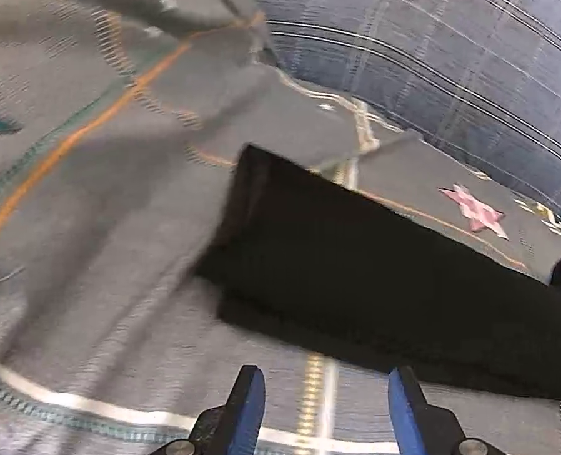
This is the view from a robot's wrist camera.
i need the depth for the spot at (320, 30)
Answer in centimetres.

45.9 centimetres

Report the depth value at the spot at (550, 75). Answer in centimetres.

44.1 centimetres

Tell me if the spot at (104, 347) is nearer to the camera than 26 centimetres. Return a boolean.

True

